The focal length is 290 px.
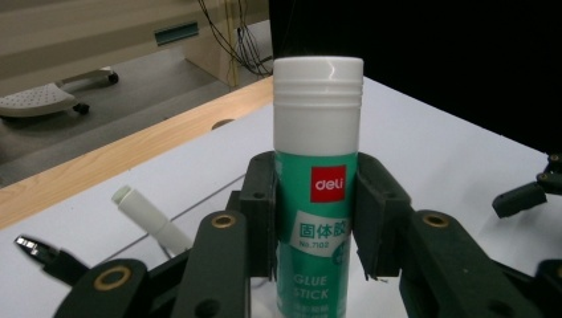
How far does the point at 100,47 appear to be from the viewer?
1.19 meters

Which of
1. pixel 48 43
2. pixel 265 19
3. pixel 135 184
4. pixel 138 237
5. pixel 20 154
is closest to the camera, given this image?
pixel 138 237

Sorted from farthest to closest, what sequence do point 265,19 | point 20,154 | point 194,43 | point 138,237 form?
1. point 194,43
2. point 265,19
3. point 20,154
4. point 138,237

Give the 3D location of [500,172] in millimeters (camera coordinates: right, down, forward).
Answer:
(260, 16, 339)

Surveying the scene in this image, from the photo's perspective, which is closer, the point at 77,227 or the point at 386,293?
the point at 386,293

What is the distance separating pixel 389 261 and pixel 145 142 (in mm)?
411

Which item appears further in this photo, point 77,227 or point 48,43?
point 48,43

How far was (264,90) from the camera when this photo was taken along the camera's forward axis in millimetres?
523

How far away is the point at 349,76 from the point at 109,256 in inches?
10.95

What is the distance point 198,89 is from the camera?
1.74m

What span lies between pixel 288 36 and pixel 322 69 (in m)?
1.58

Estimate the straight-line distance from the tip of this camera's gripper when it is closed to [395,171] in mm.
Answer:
261

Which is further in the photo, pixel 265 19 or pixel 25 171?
pixel 265 19

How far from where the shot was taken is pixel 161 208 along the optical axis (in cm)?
30.2

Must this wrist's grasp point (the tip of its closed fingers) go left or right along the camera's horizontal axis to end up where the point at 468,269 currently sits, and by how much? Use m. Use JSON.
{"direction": "right", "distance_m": 0.025}

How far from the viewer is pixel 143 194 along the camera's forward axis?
1.040 ft

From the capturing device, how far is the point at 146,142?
415 millimetres

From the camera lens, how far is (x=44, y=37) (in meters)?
1.06

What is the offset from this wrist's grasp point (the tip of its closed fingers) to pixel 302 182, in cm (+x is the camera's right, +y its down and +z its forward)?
(-0.4, -0.1, -3.2)

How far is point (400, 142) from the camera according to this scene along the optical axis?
0.38m

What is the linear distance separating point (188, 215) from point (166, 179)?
6.3 cm

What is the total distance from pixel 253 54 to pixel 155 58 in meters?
0.71

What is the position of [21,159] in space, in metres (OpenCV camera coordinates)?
(-1.167, 0.002, 1.283)

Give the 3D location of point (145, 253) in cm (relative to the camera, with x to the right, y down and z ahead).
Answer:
(-12.6, 8.7, 26.5)

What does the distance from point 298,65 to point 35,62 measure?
140.5cm

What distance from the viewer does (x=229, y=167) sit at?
0.35m

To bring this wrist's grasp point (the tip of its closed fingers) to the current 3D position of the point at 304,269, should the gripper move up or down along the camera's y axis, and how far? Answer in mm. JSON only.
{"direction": "down", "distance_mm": 26}
